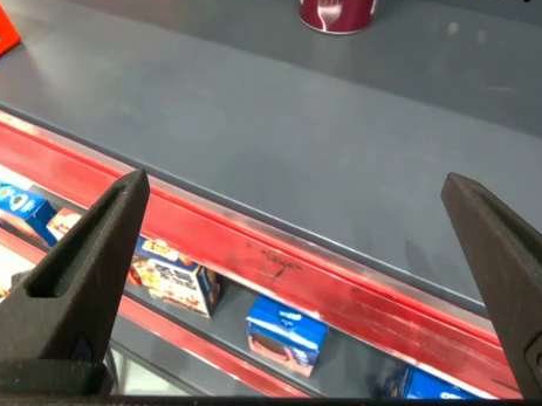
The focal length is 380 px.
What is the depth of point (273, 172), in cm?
26.2
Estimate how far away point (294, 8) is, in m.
0.380
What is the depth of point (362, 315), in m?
0.218
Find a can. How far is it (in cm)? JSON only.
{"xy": [336, 6], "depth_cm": 33.5}
